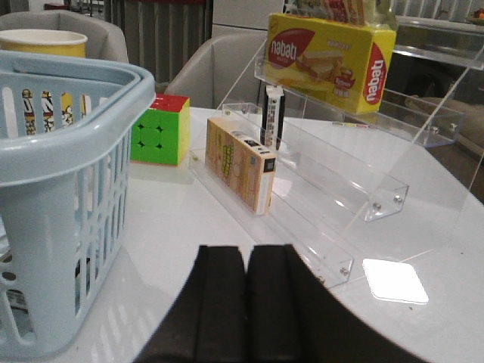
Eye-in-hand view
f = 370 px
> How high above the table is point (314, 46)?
20.8 centimeters.
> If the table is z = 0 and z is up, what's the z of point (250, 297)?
20.0 centimeters.
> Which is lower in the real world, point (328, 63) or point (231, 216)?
Point (231, 216).
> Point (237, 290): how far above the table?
20.1 centimeters.
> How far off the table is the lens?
26.7 centimeters.
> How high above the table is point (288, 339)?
20.4 centimeters.
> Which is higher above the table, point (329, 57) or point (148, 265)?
Point (329, 57).
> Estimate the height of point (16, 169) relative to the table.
17.9 centimeters.
